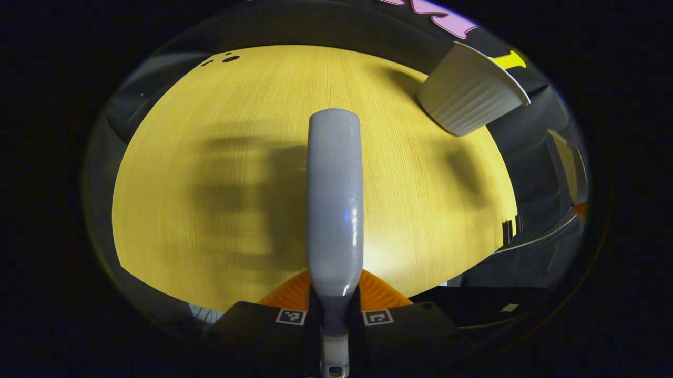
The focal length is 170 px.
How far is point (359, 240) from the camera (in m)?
0.104
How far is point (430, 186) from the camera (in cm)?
23.9
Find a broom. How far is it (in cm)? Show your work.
Pixel: (335, 199)
Edges: (307, 243), (363, 243)
Size in the image = 363 - 307 = 56 px
True size ≈ 3.7 cm
Distance from the camera = focal length × true size / size in the image = 170 × 3.7 / 56 = 11.2 cm
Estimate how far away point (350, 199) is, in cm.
10.7
